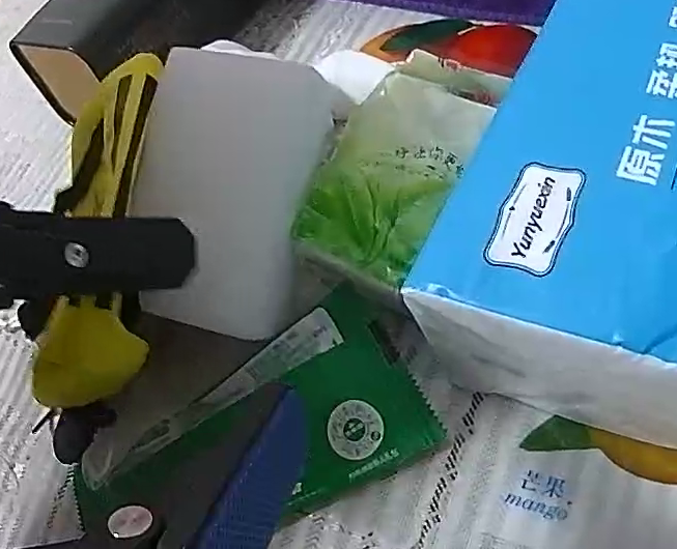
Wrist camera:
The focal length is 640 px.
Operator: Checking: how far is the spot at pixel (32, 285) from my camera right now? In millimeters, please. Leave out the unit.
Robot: 126
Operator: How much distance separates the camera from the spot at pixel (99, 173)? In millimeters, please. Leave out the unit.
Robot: 189
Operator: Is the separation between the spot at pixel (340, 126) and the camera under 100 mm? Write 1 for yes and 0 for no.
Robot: 0
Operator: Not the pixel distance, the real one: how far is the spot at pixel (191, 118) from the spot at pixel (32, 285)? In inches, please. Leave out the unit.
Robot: 3.2
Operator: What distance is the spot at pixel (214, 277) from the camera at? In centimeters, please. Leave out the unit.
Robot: 18.2
